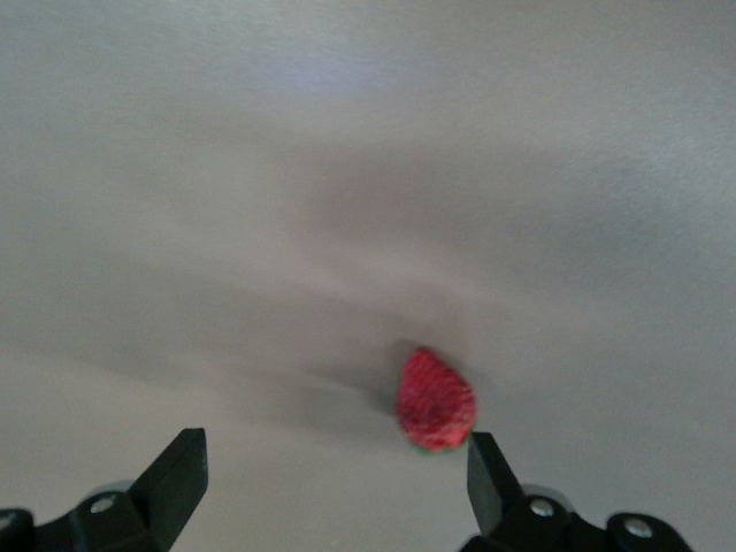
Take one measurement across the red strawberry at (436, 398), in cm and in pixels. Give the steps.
Real size ≈ 3.0 cm
Edge pixels: (406, 435), (457, 373)
Apparent size = √((457 - 406)² + (435 - 373)²) = 80 px
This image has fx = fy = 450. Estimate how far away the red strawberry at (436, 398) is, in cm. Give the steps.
Depth = focal length · real size / apparent size = 450 · 3.0 / 80 = 16.9 cm
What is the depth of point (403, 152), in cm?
15.2
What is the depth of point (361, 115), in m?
0.148
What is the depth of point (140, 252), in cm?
17.0
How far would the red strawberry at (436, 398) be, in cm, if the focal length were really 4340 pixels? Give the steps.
Depth = focal length · real size / apparent size = 4340 · 3.0 / 80 = 162.8 cm
